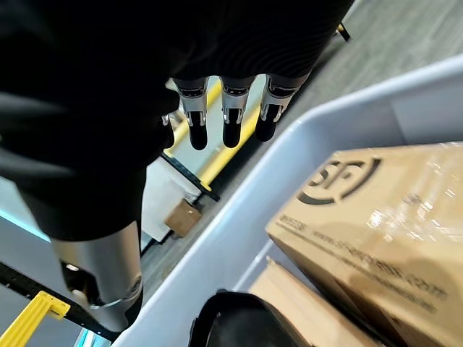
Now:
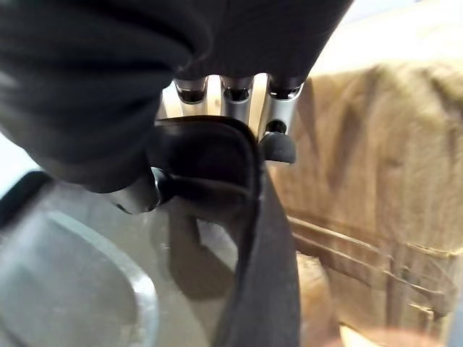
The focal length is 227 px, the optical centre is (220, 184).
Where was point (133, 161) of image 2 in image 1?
on the gripper
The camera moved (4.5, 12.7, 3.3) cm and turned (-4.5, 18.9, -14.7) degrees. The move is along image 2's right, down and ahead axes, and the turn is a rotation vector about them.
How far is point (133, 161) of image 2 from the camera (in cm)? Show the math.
Same point in image 1: it moves with the camera, so can't triangulate
Depth ~ 7.3 cm
